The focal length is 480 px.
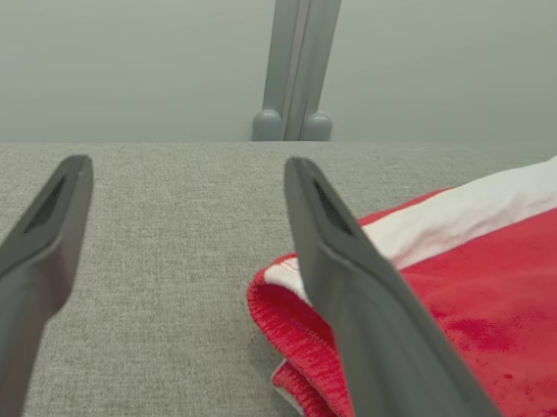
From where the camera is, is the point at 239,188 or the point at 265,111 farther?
the point at 265,111

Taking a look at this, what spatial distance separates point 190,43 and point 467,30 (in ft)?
1.159

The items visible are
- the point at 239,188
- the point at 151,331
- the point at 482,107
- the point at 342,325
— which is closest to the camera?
the point at 342,325

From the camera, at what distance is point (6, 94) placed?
568 millimetres

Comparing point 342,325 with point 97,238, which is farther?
point 97,238

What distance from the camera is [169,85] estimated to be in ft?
2.019

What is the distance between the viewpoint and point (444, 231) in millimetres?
234

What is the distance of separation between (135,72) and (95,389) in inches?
19.40

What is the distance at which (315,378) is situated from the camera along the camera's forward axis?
0.545 feet

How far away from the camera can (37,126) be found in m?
0.607

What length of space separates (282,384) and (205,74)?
508 mm

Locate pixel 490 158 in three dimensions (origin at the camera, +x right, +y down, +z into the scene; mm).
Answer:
(154, -39, 391)

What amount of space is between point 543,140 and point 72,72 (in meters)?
0.689

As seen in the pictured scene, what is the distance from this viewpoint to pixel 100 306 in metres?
0.212

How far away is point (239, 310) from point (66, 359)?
0.077 metres

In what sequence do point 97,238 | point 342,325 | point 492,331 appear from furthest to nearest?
1. point 97,238
2. point 492,331
3. point 342,325

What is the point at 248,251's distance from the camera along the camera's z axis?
254mm

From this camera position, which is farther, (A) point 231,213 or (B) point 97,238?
(A) point 231,213

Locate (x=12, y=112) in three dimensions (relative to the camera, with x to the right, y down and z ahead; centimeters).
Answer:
(-35.6, -12.8, 58.4)

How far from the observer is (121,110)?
2.042 feet

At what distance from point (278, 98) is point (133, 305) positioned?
498 millimetres

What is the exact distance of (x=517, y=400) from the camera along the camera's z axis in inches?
5.92

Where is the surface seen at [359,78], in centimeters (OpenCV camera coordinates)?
(10.8, -17.5, 66.3)
